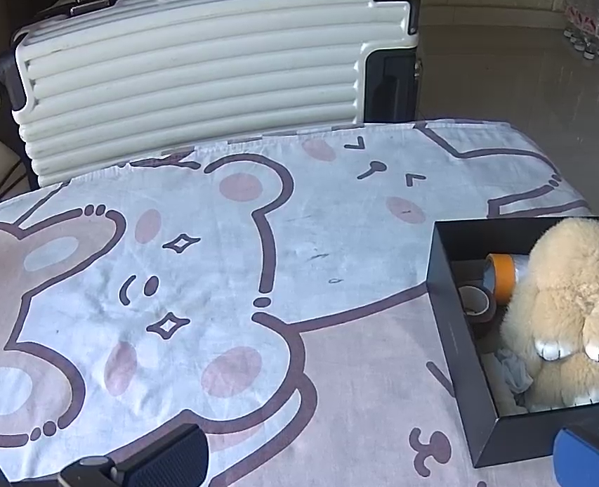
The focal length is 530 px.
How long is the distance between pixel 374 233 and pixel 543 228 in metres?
0.157

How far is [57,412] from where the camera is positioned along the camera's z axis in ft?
1.221

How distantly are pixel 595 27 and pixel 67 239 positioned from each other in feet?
4.382

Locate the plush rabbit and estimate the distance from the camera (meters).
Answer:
(583, 317), 0.308 meters

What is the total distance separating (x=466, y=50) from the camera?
4.081 ft

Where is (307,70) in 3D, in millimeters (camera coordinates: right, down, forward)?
(4, -195, 573)

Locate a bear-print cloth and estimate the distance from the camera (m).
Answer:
(172, 300), 0.445 m

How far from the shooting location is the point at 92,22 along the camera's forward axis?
0.508 meters

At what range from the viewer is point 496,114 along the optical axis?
99.7 cm

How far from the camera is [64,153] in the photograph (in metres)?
0.585

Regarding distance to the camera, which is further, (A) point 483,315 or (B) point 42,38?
(B) point 42,38

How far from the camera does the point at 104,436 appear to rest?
0.354 meters

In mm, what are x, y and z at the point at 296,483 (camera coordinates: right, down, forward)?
(-5, 154, 316)

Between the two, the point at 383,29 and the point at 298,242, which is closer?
the point at 298,242

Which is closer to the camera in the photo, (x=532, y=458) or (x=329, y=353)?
(x=532, y=458)

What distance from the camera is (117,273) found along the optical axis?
0.480m

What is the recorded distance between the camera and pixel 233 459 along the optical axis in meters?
0.332

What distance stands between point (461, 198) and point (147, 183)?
0.339 m

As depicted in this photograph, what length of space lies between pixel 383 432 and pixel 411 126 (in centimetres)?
38.7

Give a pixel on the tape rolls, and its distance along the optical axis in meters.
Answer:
(492, 282), 0.390 meters
